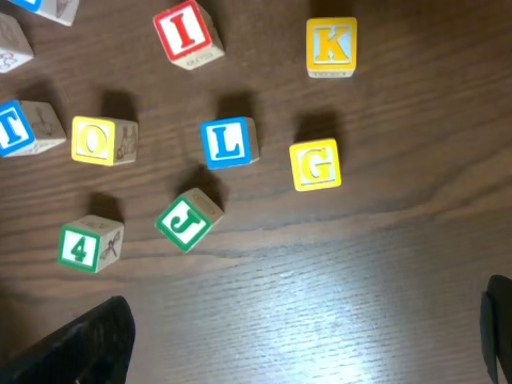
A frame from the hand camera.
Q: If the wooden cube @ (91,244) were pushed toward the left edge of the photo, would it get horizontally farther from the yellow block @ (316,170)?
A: yes
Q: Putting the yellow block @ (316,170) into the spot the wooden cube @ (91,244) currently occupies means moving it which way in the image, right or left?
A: left
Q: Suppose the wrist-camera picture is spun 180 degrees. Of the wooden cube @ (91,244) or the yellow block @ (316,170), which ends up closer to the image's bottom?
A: the yellow block
